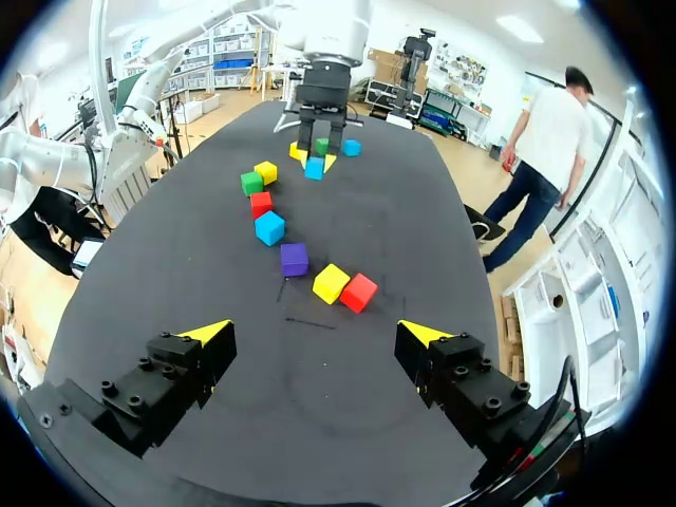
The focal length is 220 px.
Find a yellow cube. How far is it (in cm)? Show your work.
Position in the image: (332, 280)
Opposite edges: (319, 297), (340, 269)
Size in the image = √((340 − 319)² + (297 − 269)²) = 35 px
True size ≈ 4.2 cm
Distance = focal length × true size / size in the image = 220 × 4.2 / 35 = 26.4 cm
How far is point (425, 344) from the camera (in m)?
0.076
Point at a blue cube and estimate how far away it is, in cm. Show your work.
Position in the image: (270, 224)
Opposite edges: (259, 238), (280, 217)
Size in the image = √((280 − 259)² + (238 − 217)²) = 30 px
True size ≈ 4.1 cm
Distance = focal length × true size / size in the image = 220 × 4.1 / 30 = 30.1 cm
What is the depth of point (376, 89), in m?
2.836
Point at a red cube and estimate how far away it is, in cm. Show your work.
Position in the image: (360, 290)
Opposite edges: (348, 285), (369, 301)
Size in the image = √((369 − 348)² + (301 − 285)²) = 26 px
True size ≈ 3.0 cm
Distance = focal length × true size / size in the image = 220 × 3.0 / 26 = 25.4 cm
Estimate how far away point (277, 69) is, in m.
1.692
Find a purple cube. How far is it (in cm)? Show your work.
Position in the image: (294, 252)
Opposite edges: (294, 244), (296, 276)
Size in the image = √((296 − 294)² + (276 − 244)²) = 32 px
True size ≈ 3.9 cm
Distance = focal length × true size / size in the image = 220 × 3.9 / 32 = 26.8 cm
